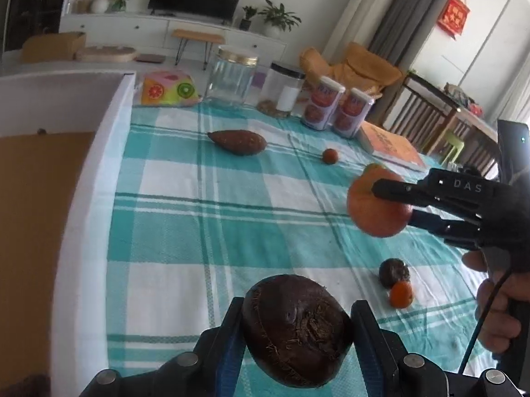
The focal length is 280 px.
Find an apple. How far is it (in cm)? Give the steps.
Pixel: (371, 210)
Edge pixels: (351, 184), (408, 221)
Span in pixels = √((408 − 351)² + (221 − 184)²) = 68 px
True span ≈ 6.7 cm
Depth = focal length × true span ÷ span in pixels = 280 × 6.7 ÷ 68 = 27.6 cm
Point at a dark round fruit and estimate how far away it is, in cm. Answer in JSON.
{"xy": [394, 272], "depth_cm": 35.3}
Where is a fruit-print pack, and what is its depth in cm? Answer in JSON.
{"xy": [170, 89], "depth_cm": 44.5}
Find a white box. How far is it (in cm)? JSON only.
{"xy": [92, 187], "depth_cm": 15.7}
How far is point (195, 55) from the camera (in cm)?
211.8
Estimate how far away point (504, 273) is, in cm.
17.1
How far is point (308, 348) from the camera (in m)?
0.097
